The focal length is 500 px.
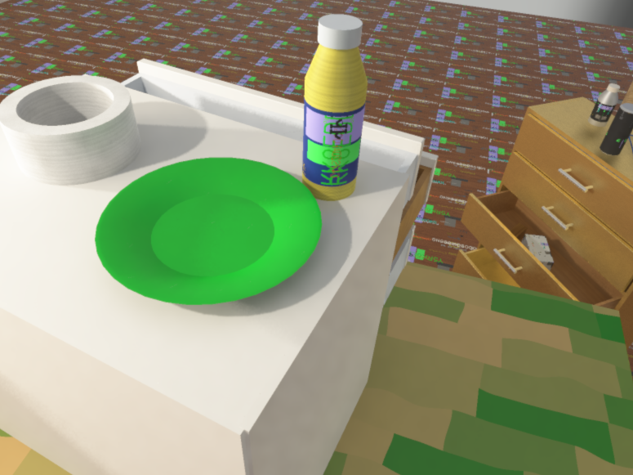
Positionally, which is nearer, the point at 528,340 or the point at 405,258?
the point at 405,258

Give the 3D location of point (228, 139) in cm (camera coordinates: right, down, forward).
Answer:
(-8.5, -9.4, 47.6)

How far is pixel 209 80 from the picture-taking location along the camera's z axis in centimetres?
58.3

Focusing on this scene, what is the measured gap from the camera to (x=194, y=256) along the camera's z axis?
0.35 metres

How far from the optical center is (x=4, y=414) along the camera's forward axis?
0.54 metres

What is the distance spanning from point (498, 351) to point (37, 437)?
600 mm

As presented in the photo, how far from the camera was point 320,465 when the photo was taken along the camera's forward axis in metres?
0.55

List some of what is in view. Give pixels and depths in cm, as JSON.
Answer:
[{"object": "bottle", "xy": [334, 109], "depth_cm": 35.6}, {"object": "plate", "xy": [208, 230], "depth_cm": 37.4}]

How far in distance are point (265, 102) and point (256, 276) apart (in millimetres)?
291

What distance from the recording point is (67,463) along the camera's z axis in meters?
0.55

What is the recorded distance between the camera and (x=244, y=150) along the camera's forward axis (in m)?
0.46

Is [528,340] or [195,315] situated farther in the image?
[528,340]

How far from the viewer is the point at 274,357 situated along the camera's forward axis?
0.30 metres

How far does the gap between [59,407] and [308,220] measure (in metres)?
0.26

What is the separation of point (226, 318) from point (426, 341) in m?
0.48

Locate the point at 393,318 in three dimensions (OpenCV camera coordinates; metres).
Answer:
(0.118, 0.124, 0.763)

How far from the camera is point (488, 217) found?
160.9 centimetres

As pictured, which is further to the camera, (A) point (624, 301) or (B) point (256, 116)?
(A) point (624, 301)
